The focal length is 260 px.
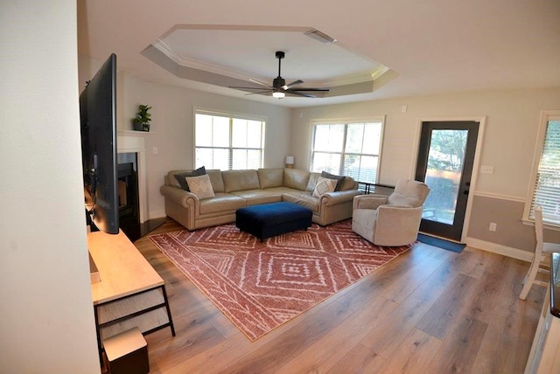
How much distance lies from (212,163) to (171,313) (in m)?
3.56

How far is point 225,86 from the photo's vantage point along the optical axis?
4406 mm

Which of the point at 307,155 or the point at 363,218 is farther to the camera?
the point at 307,155

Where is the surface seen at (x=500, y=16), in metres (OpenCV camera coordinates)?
(1.51, -1.17, 1.77)

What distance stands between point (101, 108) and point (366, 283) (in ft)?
9.05

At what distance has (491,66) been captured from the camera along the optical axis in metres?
2.77

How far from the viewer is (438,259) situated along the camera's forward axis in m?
3.46

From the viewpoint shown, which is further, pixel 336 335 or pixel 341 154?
pixel 341 154

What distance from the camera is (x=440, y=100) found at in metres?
4.18

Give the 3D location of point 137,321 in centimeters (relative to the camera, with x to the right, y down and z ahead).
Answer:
(-108, 102, 197)

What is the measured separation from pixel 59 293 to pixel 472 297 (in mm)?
3314

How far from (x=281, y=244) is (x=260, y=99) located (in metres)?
3.28

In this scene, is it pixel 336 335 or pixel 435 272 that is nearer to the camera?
pixel 336 335

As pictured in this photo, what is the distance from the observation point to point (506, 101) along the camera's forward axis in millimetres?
3641

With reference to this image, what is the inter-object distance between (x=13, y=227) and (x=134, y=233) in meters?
3.18

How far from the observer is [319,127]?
240 inches

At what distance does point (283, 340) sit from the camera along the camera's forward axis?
1932 mm

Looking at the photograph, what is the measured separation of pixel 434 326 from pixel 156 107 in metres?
4.78

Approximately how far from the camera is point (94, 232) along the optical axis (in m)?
2.31

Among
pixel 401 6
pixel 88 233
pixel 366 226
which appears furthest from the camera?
pixel 366 226

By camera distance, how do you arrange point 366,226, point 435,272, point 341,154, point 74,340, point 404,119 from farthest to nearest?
point 341,154
point 404,119
point 366,226
point 435,272
point 74,340

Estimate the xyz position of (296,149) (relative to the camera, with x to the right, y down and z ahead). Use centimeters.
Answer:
(41, -95, 659)

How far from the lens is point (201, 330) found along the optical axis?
199 cm
